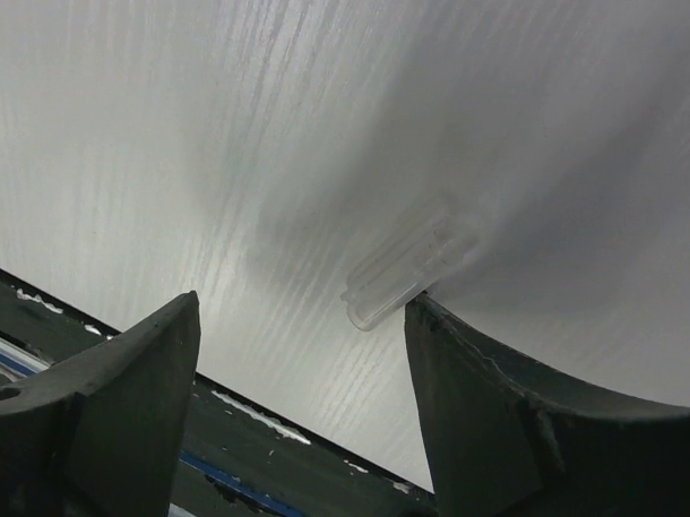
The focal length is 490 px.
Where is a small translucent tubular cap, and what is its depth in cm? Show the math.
Location: (420, 253)
Endpoints: (387, 236), (426, 288)
Apparent size = √((426 - 387)² + (288 - 236)²) = 65 px
Actual size ≈ 2.0 cm
Distance = focal length × actual size / apparent size = 490 × 2.0 / 65 = 15.1 cm
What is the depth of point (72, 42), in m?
0.141
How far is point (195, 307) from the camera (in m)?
0.141
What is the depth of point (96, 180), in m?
0.168
